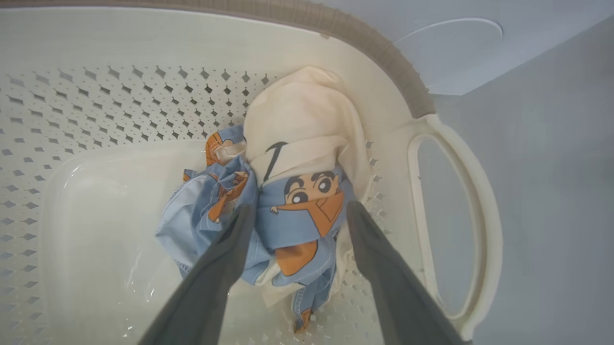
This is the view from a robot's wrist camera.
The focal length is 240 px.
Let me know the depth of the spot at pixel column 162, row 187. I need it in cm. Approximately 21.6 centimetres.
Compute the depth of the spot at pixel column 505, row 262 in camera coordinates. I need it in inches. Approximately 10.8 inches.
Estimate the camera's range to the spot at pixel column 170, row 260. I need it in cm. Approximately 20.8 centimetres.
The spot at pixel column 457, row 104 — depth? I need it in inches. Approximately 11.8 inches.
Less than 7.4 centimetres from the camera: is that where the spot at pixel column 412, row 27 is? No.
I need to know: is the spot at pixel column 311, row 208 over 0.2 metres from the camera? No.
